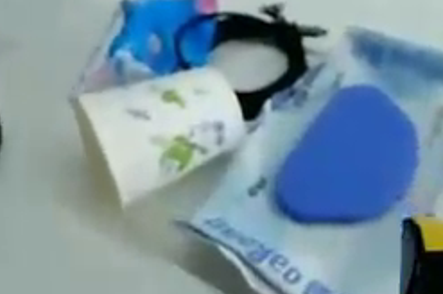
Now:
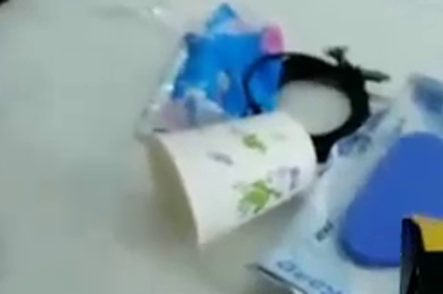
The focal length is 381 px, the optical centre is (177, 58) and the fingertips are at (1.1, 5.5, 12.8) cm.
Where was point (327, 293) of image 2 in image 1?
[258, 250]
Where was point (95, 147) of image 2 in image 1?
[36, 116]
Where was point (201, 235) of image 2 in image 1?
[123, 192]
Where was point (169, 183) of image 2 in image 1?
[90, 142]
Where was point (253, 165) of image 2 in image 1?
[172, 120]
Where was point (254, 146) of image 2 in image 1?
[173, 101]
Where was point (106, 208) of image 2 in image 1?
[45, 174]
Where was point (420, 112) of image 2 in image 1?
[359, 64]
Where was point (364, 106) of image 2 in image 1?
[301, 61]
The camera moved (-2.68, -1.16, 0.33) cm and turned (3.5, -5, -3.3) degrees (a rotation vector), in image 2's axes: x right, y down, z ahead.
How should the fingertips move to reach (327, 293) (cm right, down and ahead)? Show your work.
Match in image 1: (258, 250)
Lens distortion: too large to triangulate
Depth by eye: about 14.8 cm
Right of the camera: about 7.2 cm
Down from the camera: about 11.3 cm
Offset = (right, down, depth) - fingertips = (7.2, 11.3, 14.8) - (1.1, 5.5, 12.8) = (6.1, 5.8, 2.0) cm
If I closed now, would that point be between the fingertips? no
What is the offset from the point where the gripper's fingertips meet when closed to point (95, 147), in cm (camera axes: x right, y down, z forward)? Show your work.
Match in image 1: (36, 116)
Lens distortion: too large to triangulate
Depth by eye: about 28.8 cm
Right of the camera: about -6.4 cm
Down from the camera: about 7.0 cm
Offset = (right, down, depth) - fingertips = (-6.4, 7.0, 28.8) - (1.1, 5.5, 12.8) = (-7.5, 1.5, 16.0) cm
If I closed now, would that point be between the fingertips? no
